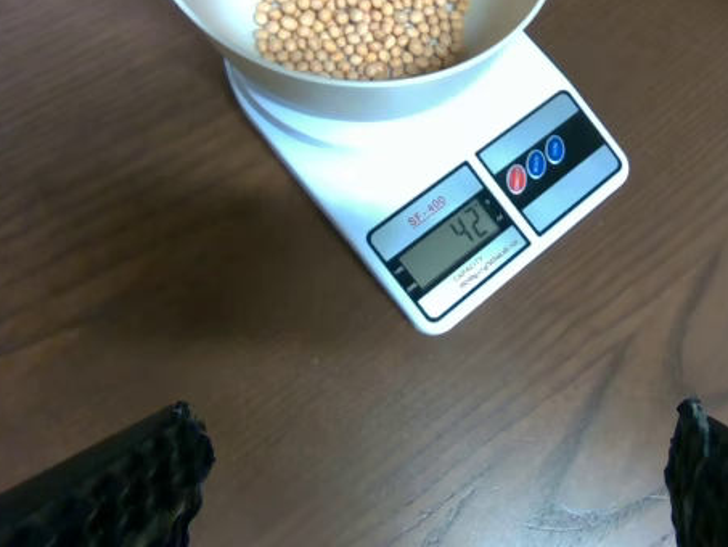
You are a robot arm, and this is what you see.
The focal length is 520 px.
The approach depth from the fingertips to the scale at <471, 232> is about 18cm.
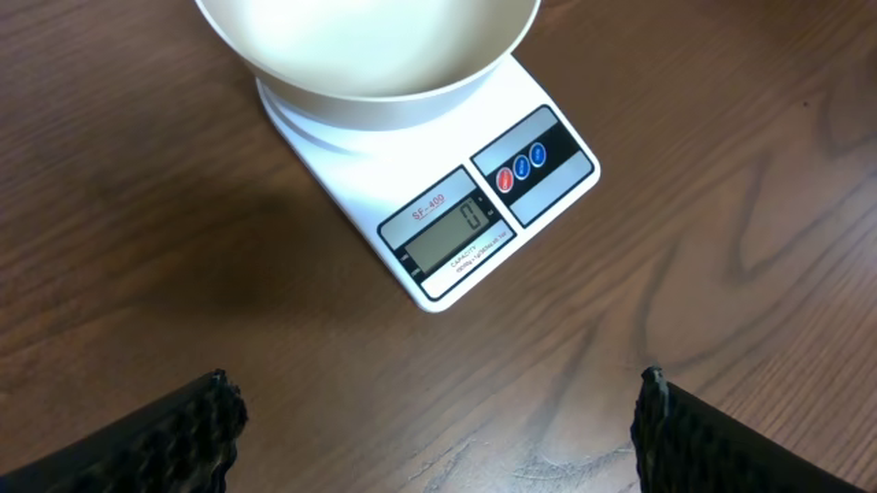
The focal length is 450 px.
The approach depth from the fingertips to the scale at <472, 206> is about 19cm.
